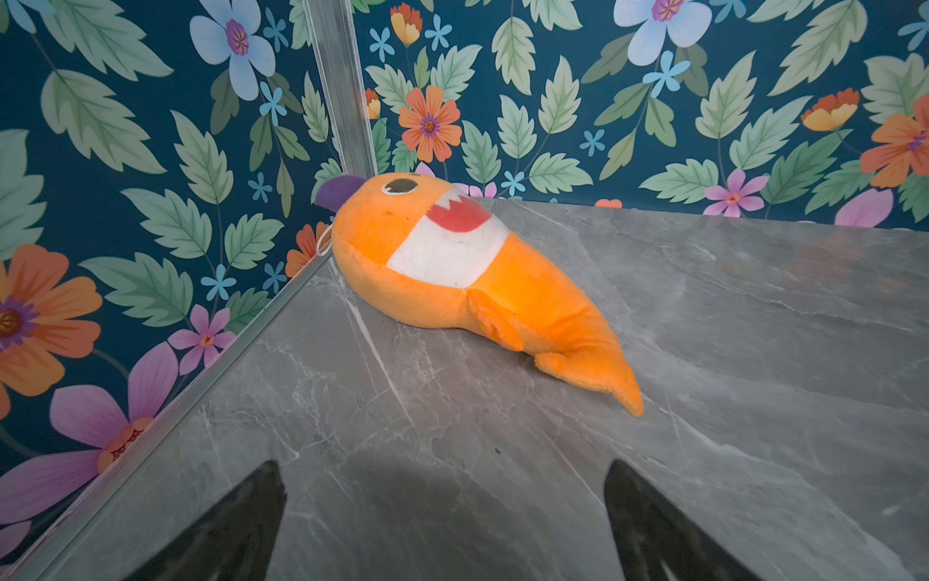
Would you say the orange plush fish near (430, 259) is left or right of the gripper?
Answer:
Left
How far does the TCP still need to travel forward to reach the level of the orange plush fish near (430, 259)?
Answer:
12.3 centimetres
